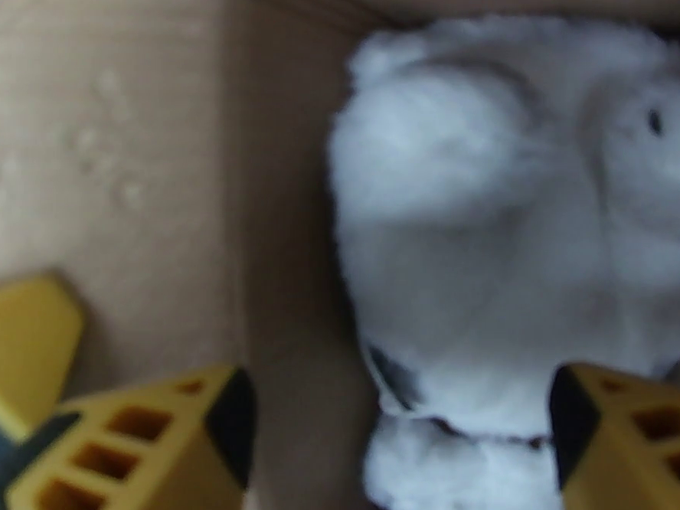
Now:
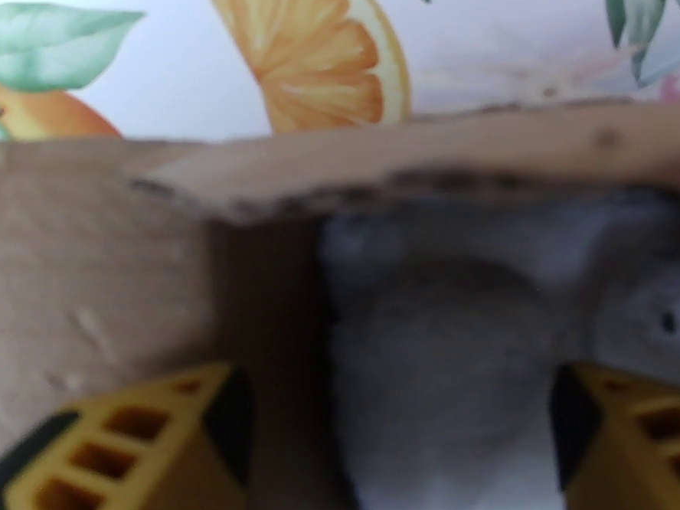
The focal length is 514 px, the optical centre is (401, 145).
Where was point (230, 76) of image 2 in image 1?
out of view
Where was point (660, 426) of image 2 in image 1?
on the gripper
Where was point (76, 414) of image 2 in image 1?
on the gripper
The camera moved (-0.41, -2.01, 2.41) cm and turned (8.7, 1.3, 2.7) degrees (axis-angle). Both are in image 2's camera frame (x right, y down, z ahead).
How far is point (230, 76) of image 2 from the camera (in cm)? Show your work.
In image 1: out of view, so can't triangulate
Estimated depth ≈ 43.0 cm
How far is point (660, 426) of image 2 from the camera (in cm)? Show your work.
In image 1: it moves with the camera, so can't triangulate
Estimated depth ≈ 6.9 cm
